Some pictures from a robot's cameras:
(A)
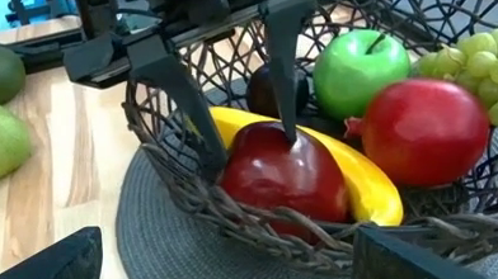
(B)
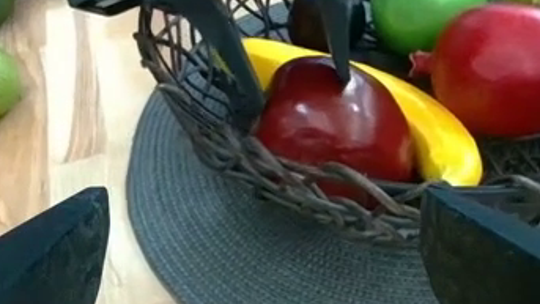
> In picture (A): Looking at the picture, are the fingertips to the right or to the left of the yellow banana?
left
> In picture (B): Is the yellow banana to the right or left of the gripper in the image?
right
